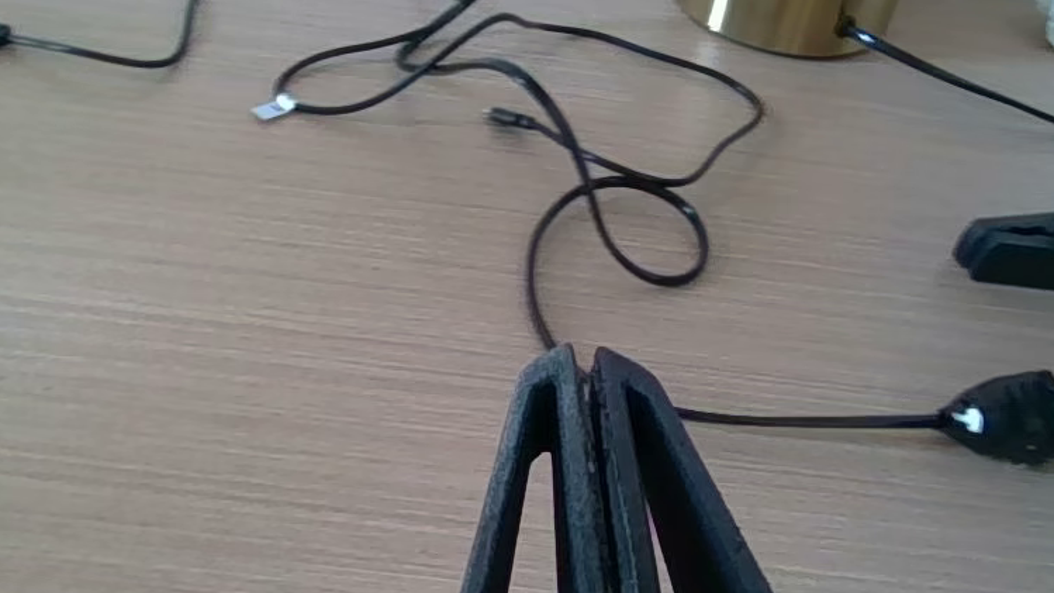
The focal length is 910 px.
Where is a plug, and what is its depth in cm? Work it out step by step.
Position in the image: (1015, 417)
Edge pixels: (1013, 375), (1028, 464)
Size in the image = √((1028 − 1013)² + (464 − 375)²) = 90 px
Physical size ≈ 3.0 cm
Distance from the camera = focal length × physical size ÷ size in the image = 910 × 3.0 ÷ 90 = 30.3 cm
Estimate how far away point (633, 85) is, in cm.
44.0
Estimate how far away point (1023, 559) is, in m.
0.286
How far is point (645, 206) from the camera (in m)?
0.382
